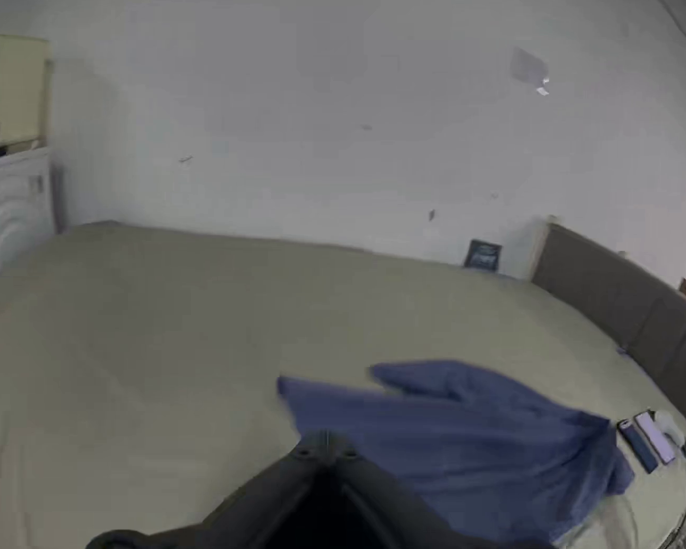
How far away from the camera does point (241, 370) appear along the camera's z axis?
422 millimetres

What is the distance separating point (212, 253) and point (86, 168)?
78.4 centimetres

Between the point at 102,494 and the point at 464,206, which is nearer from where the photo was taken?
the point at 102,494

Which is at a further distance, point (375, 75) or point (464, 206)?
point (464, 206)

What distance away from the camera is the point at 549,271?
1.163 m

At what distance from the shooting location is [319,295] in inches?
28.10

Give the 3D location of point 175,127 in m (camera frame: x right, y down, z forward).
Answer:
(-0.609, -0.569, 0.924)

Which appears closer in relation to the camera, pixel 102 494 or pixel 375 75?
pixel 102 494

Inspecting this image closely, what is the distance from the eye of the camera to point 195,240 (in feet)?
3.062

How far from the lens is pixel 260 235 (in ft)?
3.720

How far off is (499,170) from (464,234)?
333 mm

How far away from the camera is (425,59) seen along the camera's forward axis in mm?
945

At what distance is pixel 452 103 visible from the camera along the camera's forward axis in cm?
102.7

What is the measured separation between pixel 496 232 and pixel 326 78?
38.11 inches

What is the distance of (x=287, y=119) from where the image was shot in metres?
0.986

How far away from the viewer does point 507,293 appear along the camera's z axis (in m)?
1.027

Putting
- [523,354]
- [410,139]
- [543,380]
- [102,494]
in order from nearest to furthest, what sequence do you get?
[102,494], [543,380], [523,354], [410,139]

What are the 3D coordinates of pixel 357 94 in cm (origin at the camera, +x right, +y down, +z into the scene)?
(5.9, -66.4, 98.0)

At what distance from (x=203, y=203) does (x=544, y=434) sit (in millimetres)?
1223

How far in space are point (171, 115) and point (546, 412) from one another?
1.384 meters

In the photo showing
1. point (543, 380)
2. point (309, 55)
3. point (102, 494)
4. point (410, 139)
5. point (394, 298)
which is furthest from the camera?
point (410, 139)

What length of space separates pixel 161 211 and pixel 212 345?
2.791 feet

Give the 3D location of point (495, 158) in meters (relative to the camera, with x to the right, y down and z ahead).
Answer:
(0.652, -0.512, 1.136)
